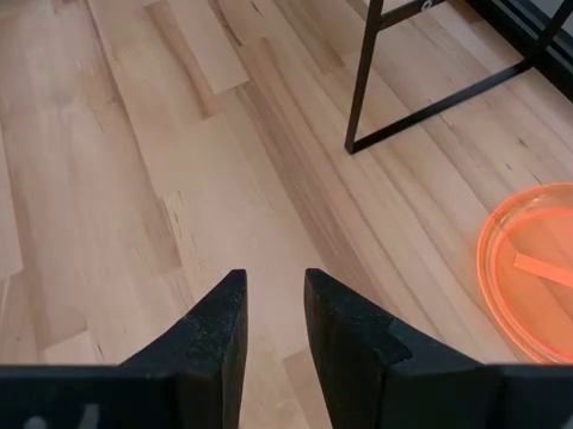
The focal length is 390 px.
fingertips to the translucent orange plate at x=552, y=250: 30.5 cm
